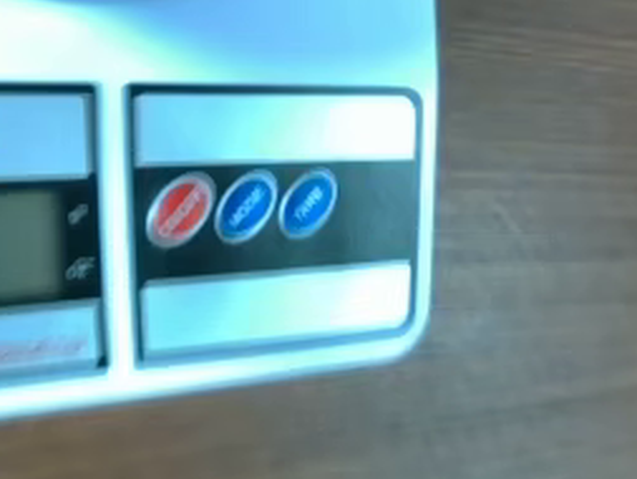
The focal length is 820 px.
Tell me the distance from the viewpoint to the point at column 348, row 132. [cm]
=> about 18.0 cm
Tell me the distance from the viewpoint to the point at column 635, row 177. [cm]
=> about 25.1 cm
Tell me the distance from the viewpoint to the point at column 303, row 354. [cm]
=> about 18.0 cm
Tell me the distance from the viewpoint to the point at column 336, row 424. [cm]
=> about 20.1 cm
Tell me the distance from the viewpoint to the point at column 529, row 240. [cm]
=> about 23.1 cm
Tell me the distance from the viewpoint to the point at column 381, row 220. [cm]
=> about 18.7 cm
